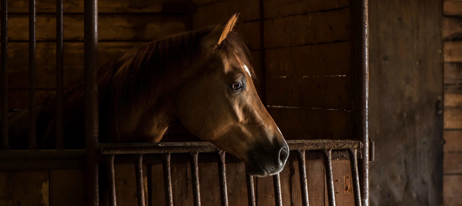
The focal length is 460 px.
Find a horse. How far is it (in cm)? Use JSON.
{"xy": [170, 99], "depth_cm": 208.1}
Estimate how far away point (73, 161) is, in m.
2.02
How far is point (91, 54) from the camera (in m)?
2.00
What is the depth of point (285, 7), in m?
3.08
